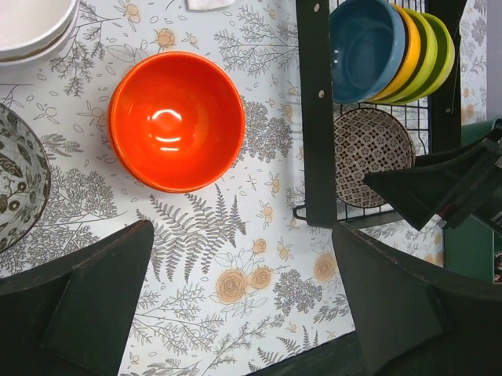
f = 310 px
- What's the lateral misalignment of the orange bowl at column 176, row 121 relative to the jaws in cm?
- left: 6.3 cm
- how far left or right do the fingers have to go to be in line with the grey patterned bowl at column 16, row 184
[cm]
- left: 17.8 cm
- The orange bowl at column 176, row 121 — depth in cm?
- 28.6 cm
- tcp to the grey patterned bowl at column 16, row 184 along the approach axis, how far
[cm]
- 7.3 cm
